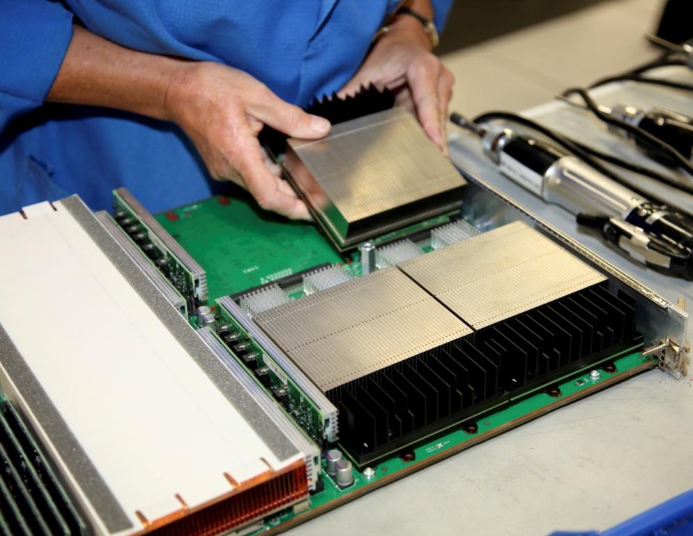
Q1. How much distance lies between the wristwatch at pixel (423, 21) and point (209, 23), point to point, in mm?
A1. 322 millimetres.

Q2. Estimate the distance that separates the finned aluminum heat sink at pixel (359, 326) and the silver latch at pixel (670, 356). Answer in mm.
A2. 237 millimetres.

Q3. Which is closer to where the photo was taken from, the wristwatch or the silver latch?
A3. The silver latch.

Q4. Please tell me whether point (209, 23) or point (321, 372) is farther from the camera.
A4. Point (209, 23).

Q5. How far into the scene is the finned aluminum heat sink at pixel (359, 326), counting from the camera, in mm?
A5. 978 millimetres.

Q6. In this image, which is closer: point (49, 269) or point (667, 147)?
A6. Point (49, 269).

